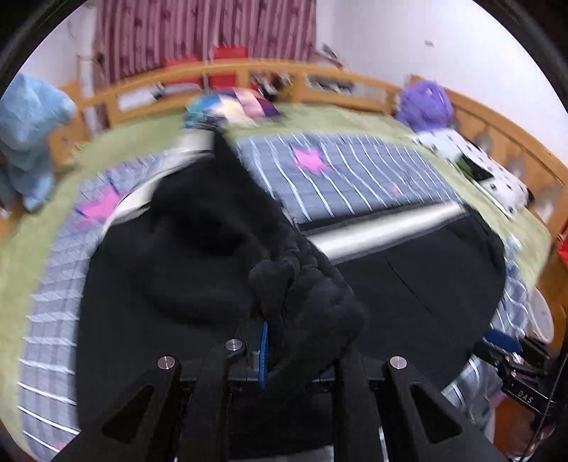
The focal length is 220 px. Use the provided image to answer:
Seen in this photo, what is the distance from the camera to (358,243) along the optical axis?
27.9 centimetres

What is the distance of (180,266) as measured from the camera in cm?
16.6

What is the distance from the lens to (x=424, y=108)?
0.835 metres

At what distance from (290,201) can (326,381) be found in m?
0.321

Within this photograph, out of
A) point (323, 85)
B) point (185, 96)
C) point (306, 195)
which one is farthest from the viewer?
point (323, 85)

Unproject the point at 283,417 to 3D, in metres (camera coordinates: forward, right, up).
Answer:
(0.115, 0.003, -0.113)

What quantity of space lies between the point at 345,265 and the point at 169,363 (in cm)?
23.1

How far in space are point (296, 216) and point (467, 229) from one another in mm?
313

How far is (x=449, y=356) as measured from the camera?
0.554ft

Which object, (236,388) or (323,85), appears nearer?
(236,388)

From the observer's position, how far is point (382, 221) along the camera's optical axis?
305mm

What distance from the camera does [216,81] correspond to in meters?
1.506

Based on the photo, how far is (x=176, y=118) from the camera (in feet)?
2.385

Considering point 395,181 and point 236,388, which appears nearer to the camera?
point 236,388

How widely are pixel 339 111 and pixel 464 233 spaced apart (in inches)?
36.61

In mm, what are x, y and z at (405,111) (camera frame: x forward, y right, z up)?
(963, 751, 809)

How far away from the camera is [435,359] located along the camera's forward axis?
0.558ft

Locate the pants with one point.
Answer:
(305,295)
